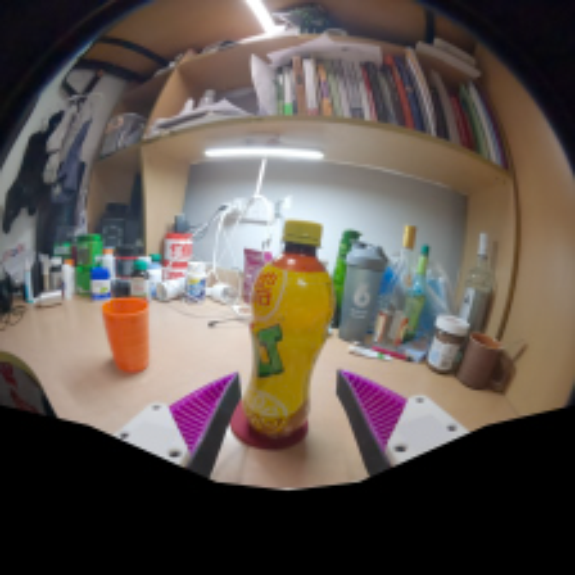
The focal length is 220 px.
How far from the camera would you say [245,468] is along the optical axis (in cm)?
15.2

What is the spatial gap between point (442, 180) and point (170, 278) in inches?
35.07

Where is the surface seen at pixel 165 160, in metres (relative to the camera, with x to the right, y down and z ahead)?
(-0.412, -0.420, 0.574)

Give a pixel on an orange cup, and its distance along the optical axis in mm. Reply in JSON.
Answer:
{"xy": [127, 334], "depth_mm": 226}

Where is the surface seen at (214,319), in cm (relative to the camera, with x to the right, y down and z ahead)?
(-17.3, 7.7, 49.8)

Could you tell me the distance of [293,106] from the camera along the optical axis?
39.6 cm

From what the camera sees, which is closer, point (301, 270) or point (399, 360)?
point (301, 270)

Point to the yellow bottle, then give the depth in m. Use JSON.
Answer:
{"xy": [286, 334], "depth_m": 0.151}

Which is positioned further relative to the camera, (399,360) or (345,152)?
(345,152)

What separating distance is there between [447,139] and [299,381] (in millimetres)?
517

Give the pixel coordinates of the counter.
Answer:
(65,386)

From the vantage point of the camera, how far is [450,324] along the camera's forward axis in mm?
339

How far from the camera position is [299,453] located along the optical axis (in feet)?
0.594

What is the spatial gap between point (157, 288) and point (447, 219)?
37.12 inches

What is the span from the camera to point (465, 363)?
31.1cm

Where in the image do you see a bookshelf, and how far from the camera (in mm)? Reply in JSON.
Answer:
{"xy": [360, 103], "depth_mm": 352}

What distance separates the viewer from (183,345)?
0.359 metres

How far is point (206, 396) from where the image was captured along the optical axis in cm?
11.0

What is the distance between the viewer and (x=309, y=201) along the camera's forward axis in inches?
28.28

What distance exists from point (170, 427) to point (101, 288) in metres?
0.581

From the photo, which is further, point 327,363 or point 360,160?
point 360,160
